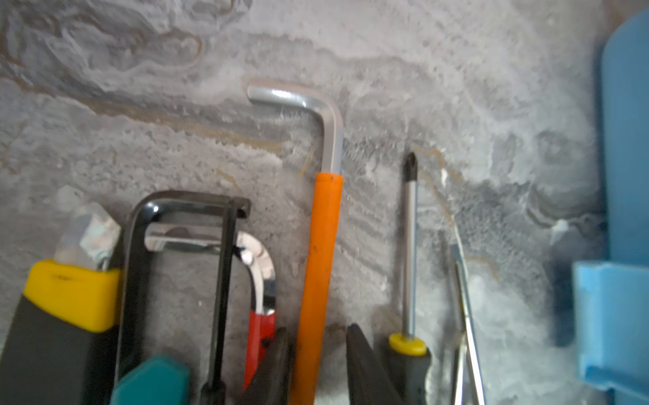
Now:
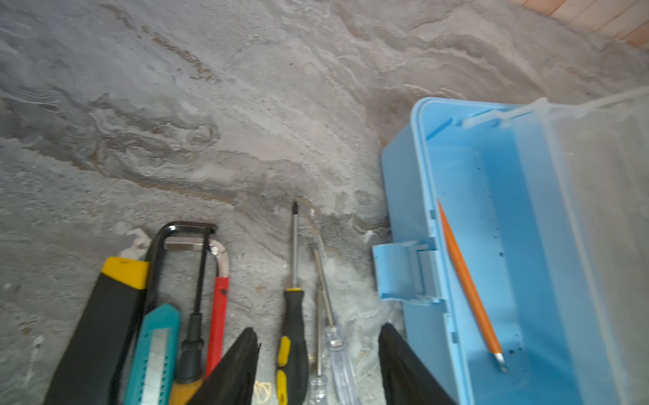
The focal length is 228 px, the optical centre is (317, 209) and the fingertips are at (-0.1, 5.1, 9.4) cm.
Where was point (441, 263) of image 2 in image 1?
out of view
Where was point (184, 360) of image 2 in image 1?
out of view
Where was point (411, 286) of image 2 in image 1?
out of view
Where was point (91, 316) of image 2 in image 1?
[10, 381]
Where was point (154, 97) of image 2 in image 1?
out of view
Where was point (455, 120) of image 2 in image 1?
out of view
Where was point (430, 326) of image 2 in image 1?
out of view
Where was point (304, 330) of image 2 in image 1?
out of view
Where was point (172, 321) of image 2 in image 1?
[171, 393]
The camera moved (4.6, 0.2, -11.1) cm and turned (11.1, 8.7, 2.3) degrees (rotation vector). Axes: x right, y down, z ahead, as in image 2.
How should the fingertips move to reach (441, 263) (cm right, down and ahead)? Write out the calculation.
In image 1: out of view, so can't triangulate
Depth: about 16.2 cm
Right of the camera: about 8.8 cm
Down from the camera: about 3.6 cm
From the fingertips = (right, down, depth) - fingertips = (8.8, 3.6, 16.2) - (-0.1, 5.1, 9.4) = (8.9, -1.5, 6.8) cm
Between the fingers? no
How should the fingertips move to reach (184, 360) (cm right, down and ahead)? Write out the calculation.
In image 1: out of view, so can't triangulate
Depth: about 16.8 cm
Right of the camera: about -9.9 cm
Down from the camera: about 10.5 cm
From the fingertips = (right, down, depth) - fingertips = (-9.9, 10.5, 16.8) - (-0.1, 5.1, 9.4) = (-9.8, 5.4, 7.4) cm
Between the fingers? no
